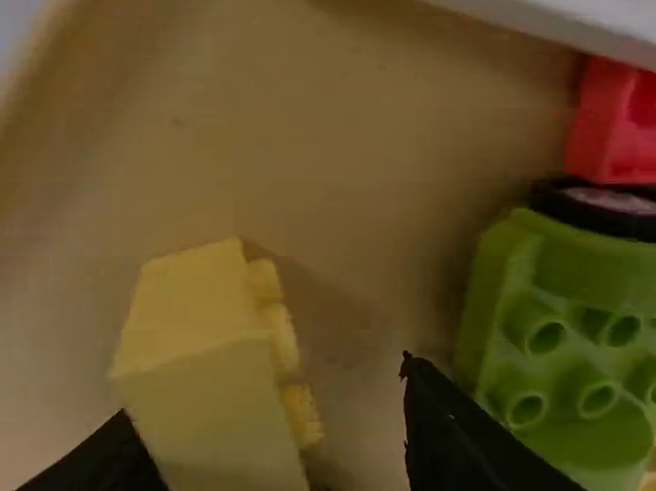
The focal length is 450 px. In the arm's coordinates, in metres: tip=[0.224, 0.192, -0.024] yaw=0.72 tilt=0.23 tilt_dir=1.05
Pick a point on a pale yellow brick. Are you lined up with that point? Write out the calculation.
Pale yellow brick: pixel (202, 324)
Going straight down, the gripper lands at: (293, 368)
Offset right in the picture ≈ -0.018 m
Offset up in the picture ≈ 0.033 m
Picture right, in the arm's axes = (cos(yaw), sin(yaw)) = (cos(0.72), sin(0.72)) = (0.752, 0.659)
Picture up, in the arm's axes = (-sin(yaw), cos(yaw)) = (-0.659, 0.752)
Move = offset right · picture right + offset up · picture up = -0.018 · (0.752, 0.659) + 0.033 · (-0.659, 0.752) = (-0.035, 0.013) m
Target = tip + move = (0.224, 0.192) + (-0.035, 0.013) = (0.189, 0.205) m
Distance to move = √((-0.035)² + 0.013²) = 0.037 m
Lined up (within 0.02 m)? 0.037 ≥ 0.02, so no
